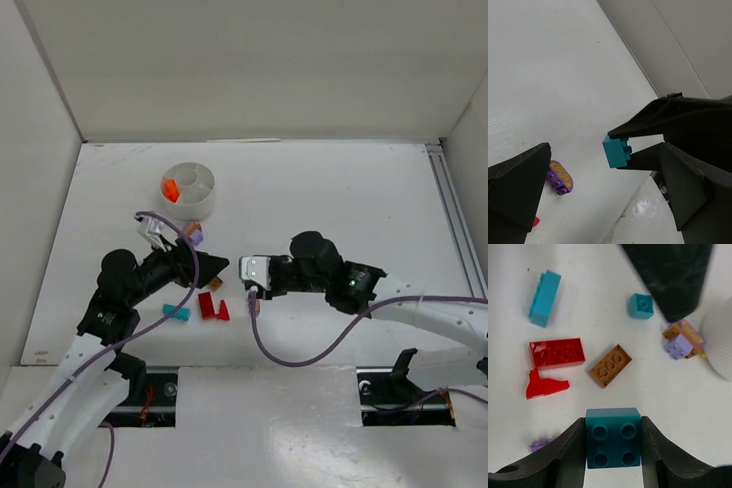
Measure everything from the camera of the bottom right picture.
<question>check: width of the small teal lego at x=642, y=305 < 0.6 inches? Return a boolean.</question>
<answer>false</answer>
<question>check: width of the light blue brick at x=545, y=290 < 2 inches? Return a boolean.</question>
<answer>true</answer>
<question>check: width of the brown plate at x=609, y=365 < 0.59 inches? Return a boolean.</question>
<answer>false</answer>
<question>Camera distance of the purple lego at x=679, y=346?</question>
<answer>Looks like 37.7 centimetres.</answer>
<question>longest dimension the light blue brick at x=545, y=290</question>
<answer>Looks like 6.9 centimetres.</answer>
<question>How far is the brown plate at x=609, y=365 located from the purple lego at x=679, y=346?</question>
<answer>Just about 11.7 centimetres.</answer>
